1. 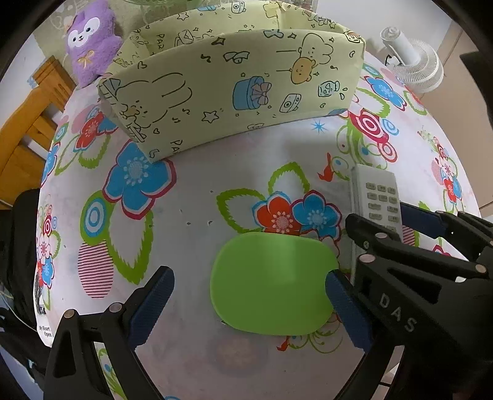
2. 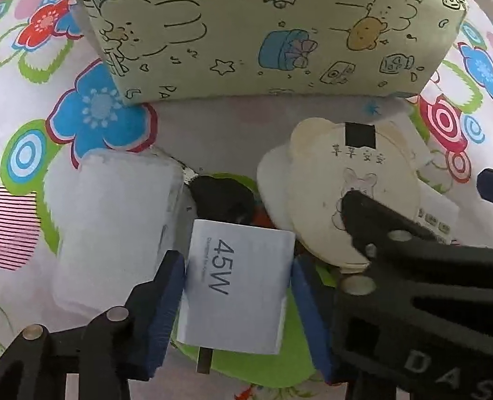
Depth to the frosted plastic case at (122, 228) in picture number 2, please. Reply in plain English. I'd say 12.8 centimeters.
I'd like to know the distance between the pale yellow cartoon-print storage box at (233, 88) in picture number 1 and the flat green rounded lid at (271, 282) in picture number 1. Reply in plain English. About 13.6 centimeters.
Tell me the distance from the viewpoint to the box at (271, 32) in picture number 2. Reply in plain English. I'd say 12.2 centimeters.
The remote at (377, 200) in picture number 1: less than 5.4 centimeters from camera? no
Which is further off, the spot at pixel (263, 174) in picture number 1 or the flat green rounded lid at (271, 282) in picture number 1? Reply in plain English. The spot at pixel (263, 174) in picture number 1.
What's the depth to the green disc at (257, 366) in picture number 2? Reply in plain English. Approximately 13.7 centimeters.
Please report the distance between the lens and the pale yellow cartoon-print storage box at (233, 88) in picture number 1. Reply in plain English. 10.8 centimeters or so.
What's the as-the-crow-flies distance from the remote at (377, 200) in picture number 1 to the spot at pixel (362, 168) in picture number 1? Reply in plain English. Just about 3.0 centimeters.
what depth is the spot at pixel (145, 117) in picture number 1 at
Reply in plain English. About 10.5 centimeters.
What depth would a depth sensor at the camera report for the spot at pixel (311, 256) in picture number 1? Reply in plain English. About 12.7 centimeters.
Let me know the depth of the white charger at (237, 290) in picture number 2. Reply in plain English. Its depth is about 10.8 centimeters.
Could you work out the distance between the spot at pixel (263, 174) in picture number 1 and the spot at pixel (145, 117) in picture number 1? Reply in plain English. 10.2 centimeters
